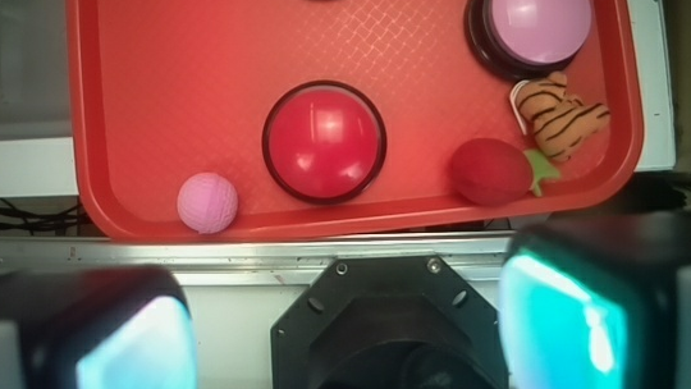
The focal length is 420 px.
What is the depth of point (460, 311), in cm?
26.4
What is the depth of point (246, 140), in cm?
31.0
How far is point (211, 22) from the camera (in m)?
0.32
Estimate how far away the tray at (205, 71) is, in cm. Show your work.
True size ≈ 41.2 cm
Opposite edges: (71, 55), (625, 3)
Size in pixels = √((625 − 71)² + (55 − 3)²) = 556 px
Depth = focal length × true size ÷ size in pixels = 420 × 41.2 ÷ 556 = 31.1 cm
